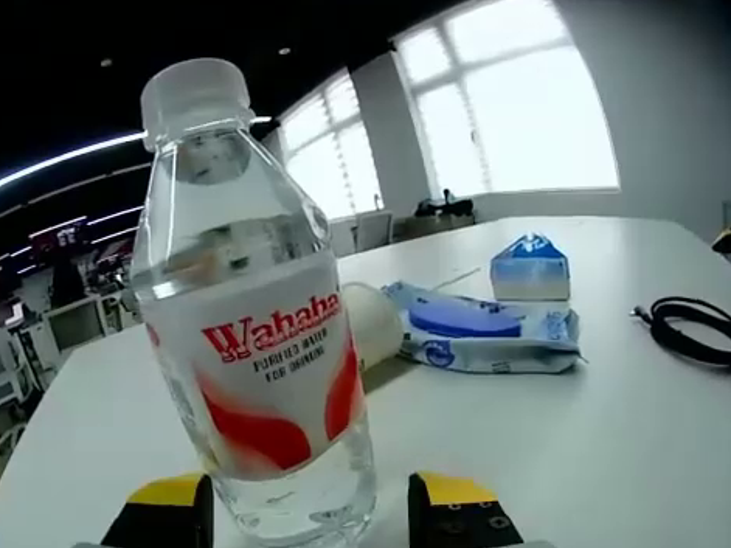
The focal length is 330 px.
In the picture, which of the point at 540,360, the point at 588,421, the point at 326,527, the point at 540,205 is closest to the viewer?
the point at 326,527

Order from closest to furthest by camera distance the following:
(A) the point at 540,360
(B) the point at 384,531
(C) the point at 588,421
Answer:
(B) the point at 384,531, (C) the point at 588,421, (A) the point at 540,360

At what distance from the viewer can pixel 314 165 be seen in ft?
15.556

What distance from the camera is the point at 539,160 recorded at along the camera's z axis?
7.921 feet

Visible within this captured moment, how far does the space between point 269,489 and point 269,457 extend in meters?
0.014

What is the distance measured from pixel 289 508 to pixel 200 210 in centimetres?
8.5

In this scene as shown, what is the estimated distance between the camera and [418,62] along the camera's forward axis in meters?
3.079

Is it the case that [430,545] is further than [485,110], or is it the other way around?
[485,110]

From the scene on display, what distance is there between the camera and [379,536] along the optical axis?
10.5cm

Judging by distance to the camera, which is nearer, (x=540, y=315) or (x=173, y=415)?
(x=173, y=415)

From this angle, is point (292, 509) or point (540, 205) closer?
point (292, 509)

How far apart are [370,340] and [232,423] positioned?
0.556 ft

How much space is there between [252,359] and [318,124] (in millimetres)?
4978

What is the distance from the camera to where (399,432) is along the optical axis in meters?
0.178

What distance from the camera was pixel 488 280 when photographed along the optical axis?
0.495 m

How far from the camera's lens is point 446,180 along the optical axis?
328.4 cm

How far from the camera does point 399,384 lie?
9.28 inches

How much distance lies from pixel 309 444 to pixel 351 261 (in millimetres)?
908

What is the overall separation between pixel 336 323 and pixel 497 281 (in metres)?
0.348

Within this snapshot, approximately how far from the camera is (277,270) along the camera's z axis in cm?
7.2

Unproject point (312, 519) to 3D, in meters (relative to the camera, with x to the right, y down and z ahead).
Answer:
(-0.014, 0.075, 0.080)

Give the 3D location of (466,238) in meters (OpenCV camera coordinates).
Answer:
(0.333, -0.124, 1.051)

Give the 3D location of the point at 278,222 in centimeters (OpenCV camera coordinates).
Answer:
(-2.0, -1.2, 7.5)
